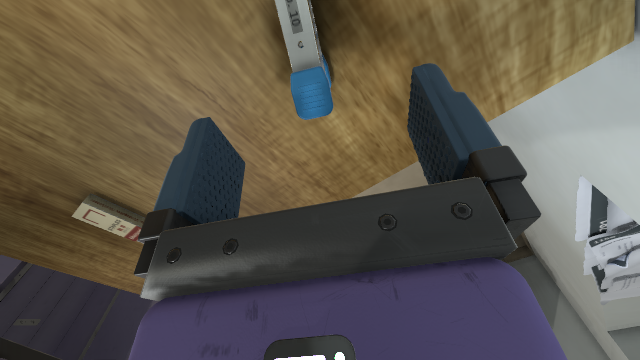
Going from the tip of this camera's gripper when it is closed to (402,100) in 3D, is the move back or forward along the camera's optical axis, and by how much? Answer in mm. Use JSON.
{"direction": "forward", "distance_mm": 51}

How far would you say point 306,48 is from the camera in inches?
4.73

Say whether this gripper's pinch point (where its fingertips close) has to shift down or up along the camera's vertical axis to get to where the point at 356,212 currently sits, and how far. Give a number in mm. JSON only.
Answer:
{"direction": "down", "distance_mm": 38}

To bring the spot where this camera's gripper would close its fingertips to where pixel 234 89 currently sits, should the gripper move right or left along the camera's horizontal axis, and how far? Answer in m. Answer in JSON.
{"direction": "left", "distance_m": 0.056}

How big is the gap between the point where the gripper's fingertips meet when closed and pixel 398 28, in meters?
0.081

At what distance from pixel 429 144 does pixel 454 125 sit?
17mm

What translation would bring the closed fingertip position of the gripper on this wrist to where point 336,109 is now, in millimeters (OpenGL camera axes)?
(15, 23, -55)

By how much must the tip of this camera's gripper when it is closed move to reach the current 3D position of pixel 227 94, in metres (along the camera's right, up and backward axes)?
(-0.062, 0.030, -0.045)

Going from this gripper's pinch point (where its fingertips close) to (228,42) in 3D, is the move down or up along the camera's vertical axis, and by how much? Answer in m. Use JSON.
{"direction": "up", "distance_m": 0.054}

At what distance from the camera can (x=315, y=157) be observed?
8.39 inches

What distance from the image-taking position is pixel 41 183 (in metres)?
0.228

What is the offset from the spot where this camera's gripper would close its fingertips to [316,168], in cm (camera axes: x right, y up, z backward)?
(0.0, -1.9, -9.4)

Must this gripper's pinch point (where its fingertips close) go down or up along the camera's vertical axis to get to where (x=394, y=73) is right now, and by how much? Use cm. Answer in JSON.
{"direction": "up", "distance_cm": 4.2}

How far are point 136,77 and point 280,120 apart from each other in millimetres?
97

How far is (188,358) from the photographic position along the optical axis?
0.055 meters

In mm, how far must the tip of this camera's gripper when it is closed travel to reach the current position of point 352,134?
76

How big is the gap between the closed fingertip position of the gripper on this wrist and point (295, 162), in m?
0.092

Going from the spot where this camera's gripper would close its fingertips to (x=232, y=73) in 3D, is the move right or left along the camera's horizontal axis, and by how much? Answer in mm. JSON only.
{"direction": "left", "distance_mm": 55}

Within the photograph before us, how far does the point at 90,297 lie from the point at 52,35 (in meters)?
1.028

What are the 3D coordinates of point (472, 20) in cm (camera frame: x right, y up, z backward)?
(9.0, 9.4, -14.6)
